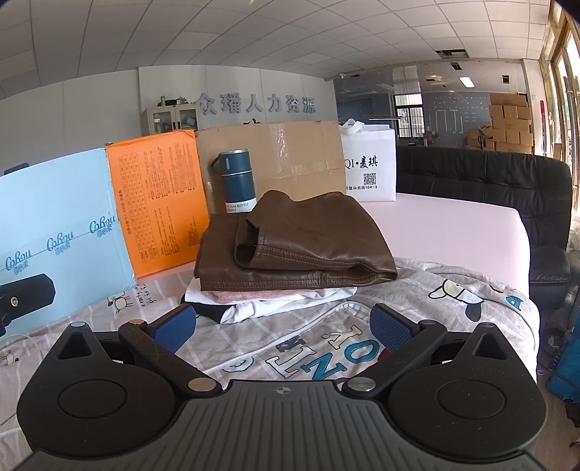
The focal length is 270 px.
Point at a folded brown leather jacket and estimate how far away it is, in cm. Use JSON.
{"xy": [301, 246], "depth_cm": 29.4}
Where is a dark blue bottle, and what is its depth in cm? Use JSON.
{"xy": [237, 181], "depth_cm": 52.9}
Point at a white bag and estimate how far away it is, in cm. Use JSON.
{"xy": [368, 163], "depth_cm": 83.1}
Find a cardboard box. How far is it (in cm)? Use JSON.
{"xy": [276, 156], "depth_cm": 64.2}
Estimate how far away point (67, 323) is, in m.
0.331
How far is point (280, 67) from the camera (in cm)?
447.4
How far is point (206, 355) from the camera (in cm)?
27.6
